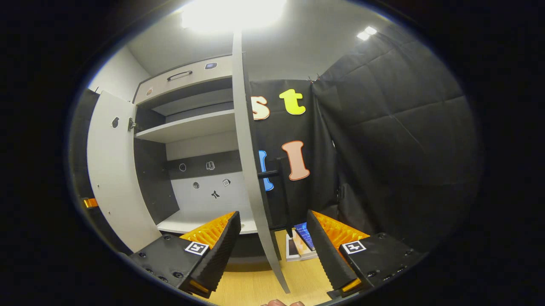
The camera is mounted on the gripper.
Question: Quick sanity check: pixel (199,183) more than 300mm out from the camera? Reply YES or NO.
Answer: YES

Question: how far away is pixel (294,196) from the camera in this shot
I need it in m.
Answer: Looks like 0.962m.

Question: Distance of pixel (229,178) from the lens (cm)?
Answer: The depth is 62.4cm.

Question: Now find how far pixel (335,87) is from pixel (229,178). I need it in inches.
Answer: Looks like 37.9in.

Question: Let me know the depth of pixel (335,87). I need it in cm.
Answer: It's 79.5cm away.

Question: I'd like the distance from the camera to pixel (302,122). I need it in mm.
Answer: Roughly 1020mm from the viewpoint.

